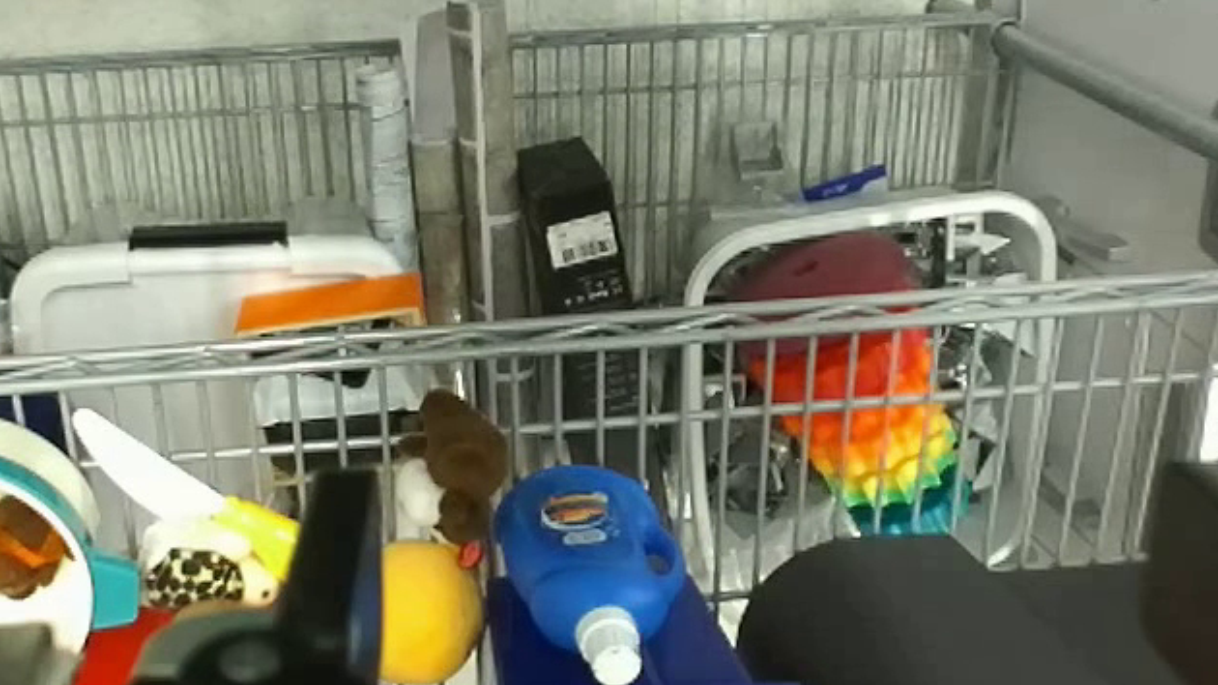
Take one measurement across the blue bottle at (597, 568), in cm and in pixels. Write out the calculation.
Actual size ≈ 7.0 cm
Opposite edges: (528, 609), (665, 530)
Apparent size = √((665 − 528)² + (609 − 530)²) = 158 px
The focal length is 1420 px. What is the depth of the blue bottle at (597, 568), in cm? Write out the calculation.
Depth = focal length × actual size / apparent size = 1420 × 7.0 / 158 = 62.9 cm
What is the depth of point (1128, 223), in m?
1.068
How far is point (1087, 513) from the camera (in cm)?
110.3
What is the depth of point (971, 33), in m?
1.256
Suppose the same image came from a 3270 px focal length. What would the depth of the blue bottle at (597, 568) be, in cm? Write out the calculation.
Depth = focal length × actual size / apparent size = 3270 × 7.0 / 158 = 144.9 cm
